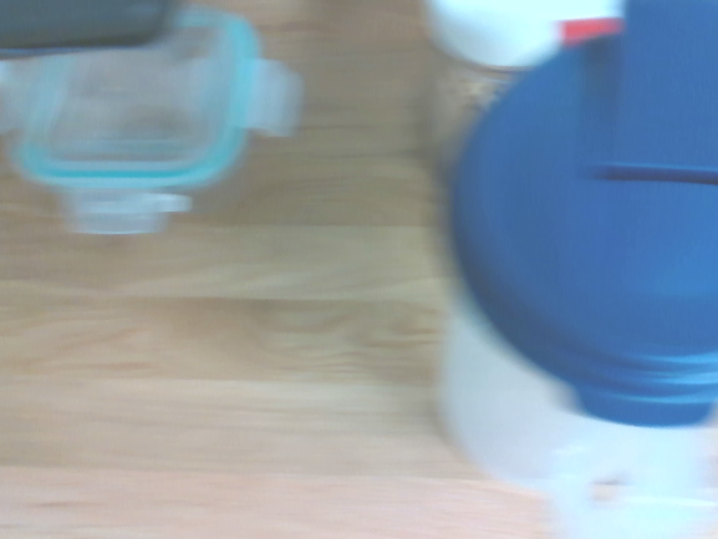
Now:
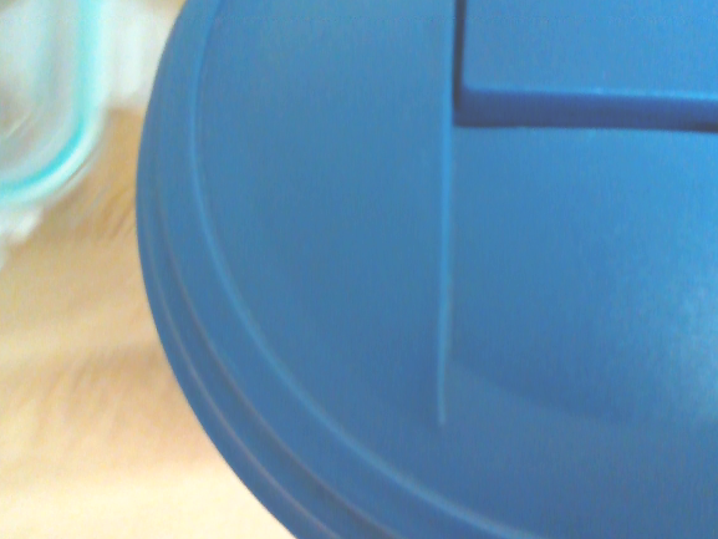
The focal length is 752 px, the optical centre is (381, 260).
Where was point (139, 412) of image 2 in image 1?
[237, 332]
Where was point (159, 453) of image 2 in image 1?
[246, 362]
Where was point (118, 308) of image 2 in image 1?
[234, 259]
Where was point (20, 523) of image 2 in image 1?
[144, 392]
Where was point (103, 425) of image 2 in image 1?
[211, 336]
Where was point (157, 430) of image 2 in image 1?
[247, 346]
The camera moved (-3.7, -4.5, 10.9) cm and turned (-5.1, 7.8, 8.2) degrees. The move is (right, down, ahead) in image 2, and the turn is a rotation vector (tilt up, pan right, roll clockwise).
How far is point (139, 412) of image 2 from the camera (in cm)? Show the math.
In image 1: (237, 332)
Lens distortion: small
Corrected for the turn = (237, 332) rotated by (5.1, -7.8, -8.2) degrees = (136, 294)
Parallax in y = 294 - 412 = -118 px
Pixels from centre = 294 - 260 = 34 px
Depth = (focal length * move down - pixels from centre * move ahead) / parallax = (752 * (-4.5) - 34 * 10.9) / (-118) = (-3384 - 370.6) / (-118) = -3754.6 / (-118) = 31.8 cm
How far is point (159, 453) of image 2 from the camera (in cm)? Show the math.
In image 1: (246, 362)
Lens distortion: small
Corrected for the turn = (246, 362) rotated by (5.1, -7.8, -8.2) degrees = (151, 323)
Parallax in y = 323 - 453 = -130 px
Pixels from centre = 323 - 260 = 63 px
Depth = (focal length * move down - pixels from centre * move ahead) / parallax = (752 * (-4.5) - 63 * 10.9) / (-130) = (-3384 - 686.7) / (-130) = -4070.7 / (-130) = 31.3 cm
